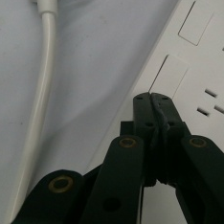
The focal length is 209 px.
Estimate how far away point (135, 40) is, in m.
0.146
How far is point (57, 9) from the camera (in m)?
0.120
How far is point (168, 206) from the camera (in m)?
0.094
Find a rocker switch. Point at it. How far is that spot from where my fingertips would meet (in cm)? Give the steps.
Where the fingertips would meet: at (154, 113), depth ≈ 11.2 cm
Rocker switch: at (168, 75), depth ≈ 12.0 cm
Ahead = object depth - fingertip depth = 12.0 - 11.2 = 0.8 cm
Right of the fingertips ≈ 0.8 cm
Down from the fingertips ≈ -2.2 cm
Total distance = √(ahead² + right² + down²) = √(0.8² + 0.8² + (-2.2)²) = 2.5 cm
